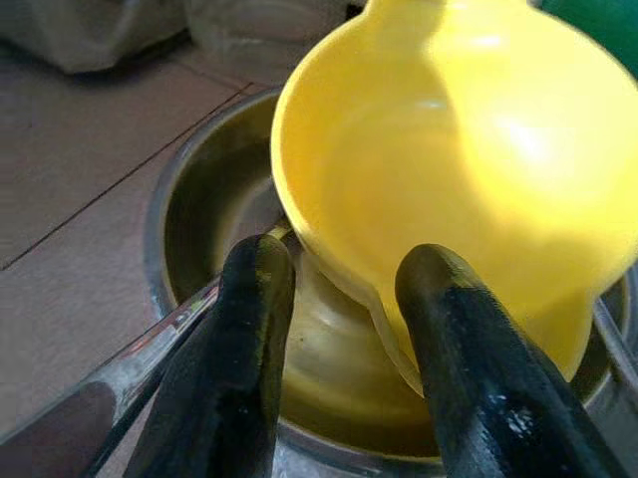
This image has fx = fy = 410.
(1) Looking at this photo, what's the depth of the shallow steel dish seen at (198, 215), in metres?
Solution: Around 0.155 metres
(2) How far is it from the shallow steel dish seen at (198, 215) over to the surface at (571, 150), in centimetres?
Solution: Around 14.7 centimetres
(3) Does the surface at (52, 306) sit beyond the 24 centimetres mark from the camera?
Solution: No
